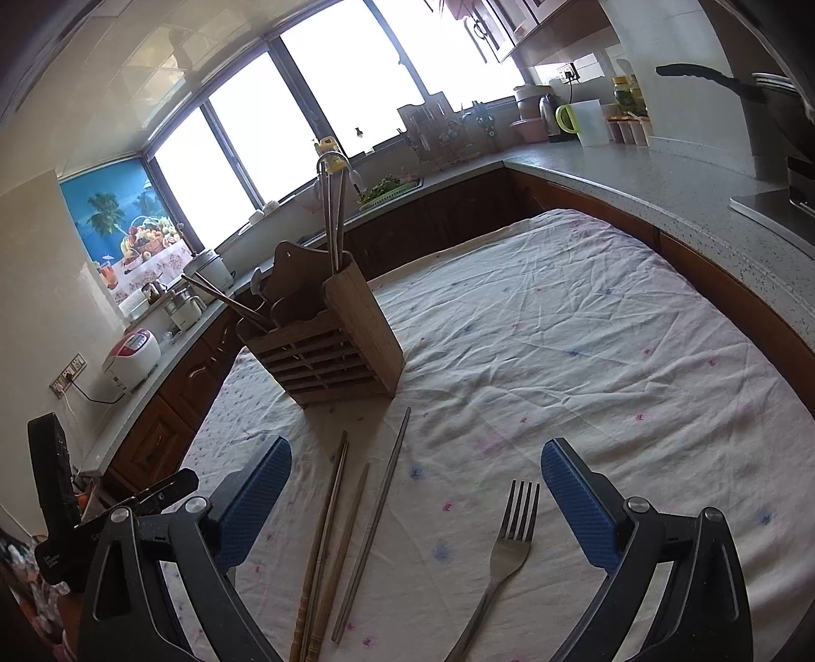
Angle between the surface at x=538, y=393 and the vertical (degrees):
90
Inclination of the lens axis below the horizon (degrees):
29
